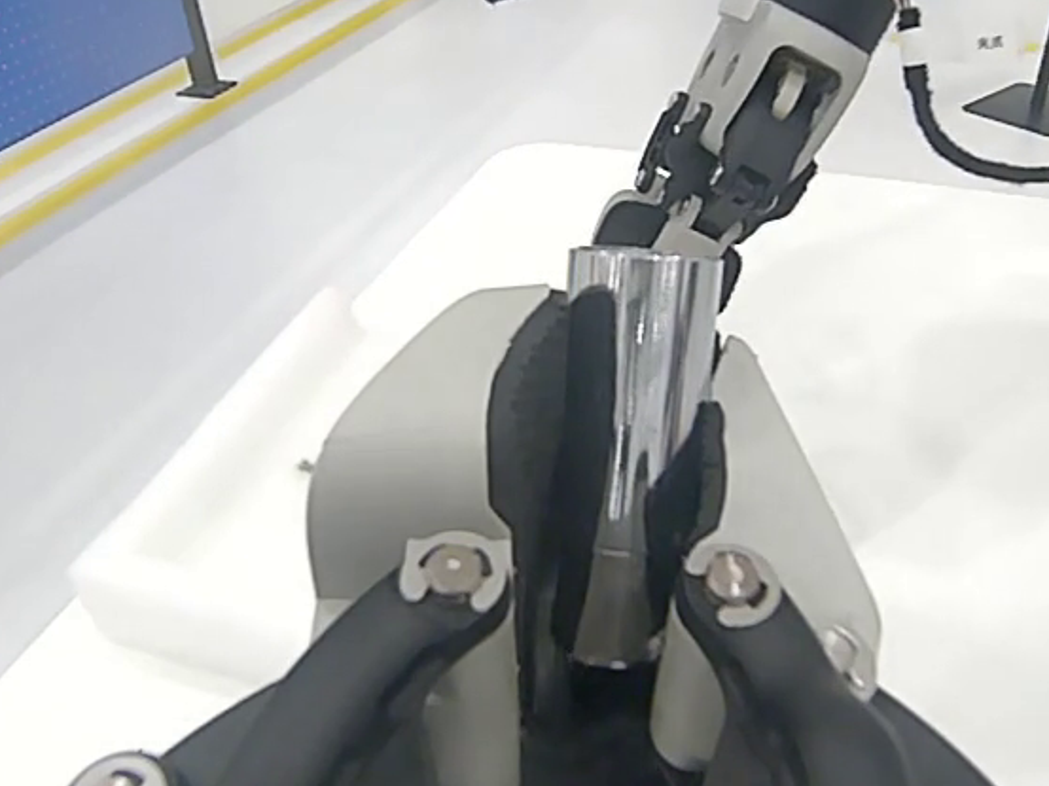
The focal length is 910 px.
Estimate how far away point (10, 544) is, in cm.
133.3
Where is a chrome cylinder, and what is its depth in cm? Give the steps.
Position in the image: (650, 307)
Endpoints: (618, 668), (646, 250)
Size in pixels = sqrt((646 - 618)**2 + (668 - 250)**2) = 419 px
True size ~ 5.3 cm
Distance from the camera = focal length * true size / size in pixels = 910 * 5.3 / 419 = 11.5 cm
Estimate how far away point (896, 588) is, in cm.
43.6
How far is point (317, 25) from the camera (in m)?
3.407
